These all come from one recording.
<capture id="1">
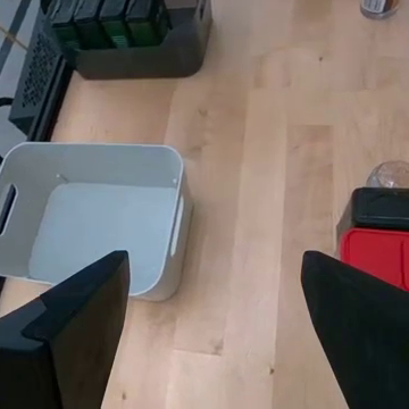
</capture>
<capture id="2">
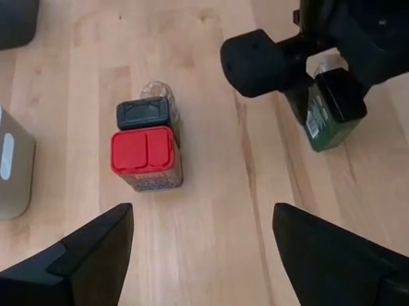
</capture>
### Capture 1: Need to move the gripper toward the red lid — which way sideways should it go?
right

